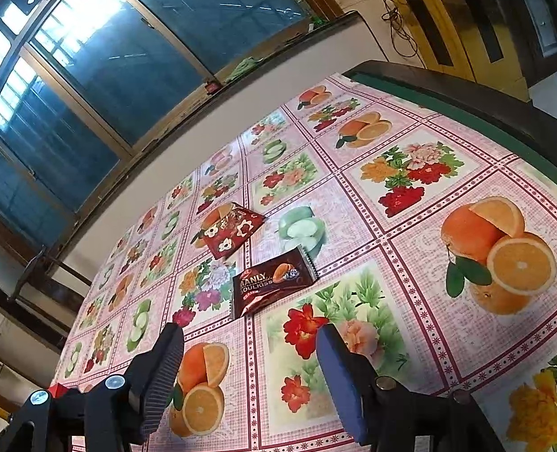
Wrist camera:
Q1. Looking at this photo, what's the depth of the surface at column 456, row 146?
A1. It's roughly 212 mm from the lens.

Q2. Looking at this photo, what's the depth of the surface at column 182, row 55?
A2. It's roughly 1115 mm from the lens.

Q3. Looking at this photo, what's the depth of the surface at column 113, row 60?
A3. It's roughly 1063 mm from the lens.

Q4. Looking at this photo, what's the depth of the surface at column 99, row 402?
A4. It's roughly 54 mm from the lens.

